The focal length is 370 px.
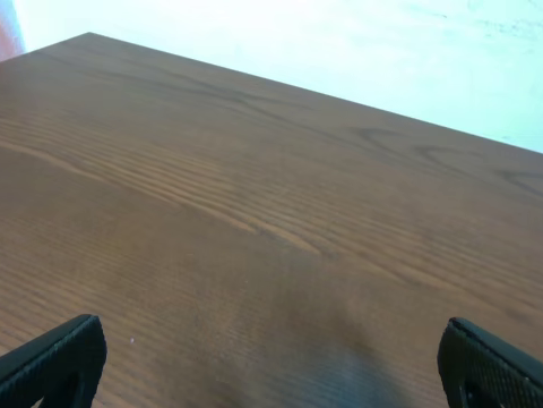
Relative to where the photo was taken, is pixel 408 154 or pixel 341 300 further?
pixel 408 154

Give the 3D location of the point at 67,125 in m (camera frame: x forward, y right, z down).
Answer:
(0.427, -0.239, -0.092)

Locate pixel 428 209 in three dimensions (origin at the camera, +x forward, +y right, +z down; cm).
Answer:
(40.4, 17.2, 0.6)

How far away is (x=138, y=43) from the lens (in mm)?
673

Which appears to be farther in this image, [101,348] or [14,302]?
[14,302]

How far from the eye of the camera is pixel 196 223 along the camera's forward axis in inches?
13.18

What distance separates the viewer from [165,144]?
0.425 metres

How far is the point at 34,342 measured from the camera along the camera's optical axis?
7.4 cm

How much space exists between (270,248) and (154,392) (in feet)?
0.481

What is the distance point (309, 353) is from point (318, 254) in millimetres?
95

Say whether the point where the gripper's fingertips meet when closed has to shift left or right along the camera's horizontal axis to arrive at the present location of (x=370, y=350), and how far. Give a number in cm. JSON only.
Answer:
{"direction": "right", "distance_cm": 7.3}

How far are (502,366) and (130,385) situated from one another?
8.43 inches

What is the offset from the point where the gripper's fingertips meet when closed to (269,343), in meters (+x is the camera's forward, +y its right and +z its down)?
(0.160, 0.000, 0.064)

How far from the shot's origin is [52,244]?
29.3 centimetres

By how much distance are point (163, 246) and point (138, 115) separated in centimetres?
23.3

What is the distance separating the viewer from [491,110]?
1.869 feet

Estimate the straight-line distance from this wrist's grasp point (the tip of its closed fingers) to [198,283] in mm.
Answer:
200

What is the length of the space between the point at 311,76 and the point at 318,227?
14.05 inches

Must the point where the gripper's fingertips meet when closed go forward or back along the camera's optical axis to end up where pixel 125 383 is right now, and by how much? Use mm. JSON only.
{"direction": "forward", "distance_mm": 126}

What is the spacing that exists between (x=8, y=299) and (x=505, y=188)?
529mm

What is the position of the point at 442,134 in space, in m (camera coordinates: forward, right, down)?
(0.555, 0.259, -0.105)

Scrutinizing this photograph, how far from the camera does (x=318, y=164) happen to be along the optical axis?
44.1 cm

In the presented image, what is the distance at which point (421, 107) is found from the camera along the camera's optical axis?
59.7cm

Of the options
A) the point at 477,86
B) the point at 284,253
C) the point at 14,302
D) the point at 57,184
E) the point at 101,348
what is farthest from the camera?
the point at 477,86

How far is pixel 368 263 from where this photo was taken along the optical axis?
1.078 ft

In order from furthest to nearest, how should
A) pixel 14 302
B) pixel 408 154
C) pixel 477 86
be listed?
1. pixel 477 86
2. pixel 408 154
3. pixel 14 302

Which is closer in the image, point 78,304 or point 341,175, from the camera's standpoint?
point 78,304
